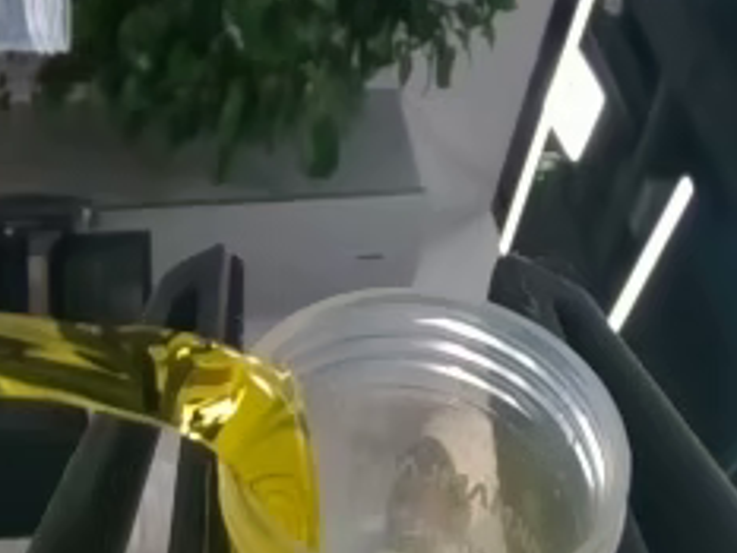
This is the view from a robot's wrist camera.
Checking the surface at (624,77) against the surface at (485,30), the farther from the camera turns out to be the surface at (624,77).
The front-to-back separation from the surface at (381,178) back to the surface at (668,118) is 1.60 metres.
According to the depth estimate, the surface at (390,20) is 3.11 metres from the camera.
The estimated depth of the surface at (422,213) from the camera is 3.66 metres.
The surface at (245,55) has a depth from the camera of 2.89 metres.
